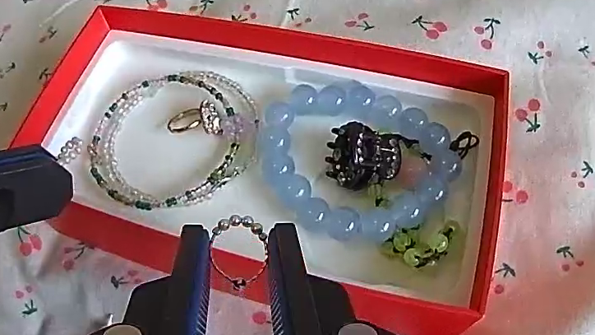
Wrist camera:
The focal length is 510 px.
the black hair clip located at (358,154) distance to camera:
6.6in
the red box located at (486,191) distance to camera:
6.2in
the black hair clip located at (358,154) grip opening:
1.1in
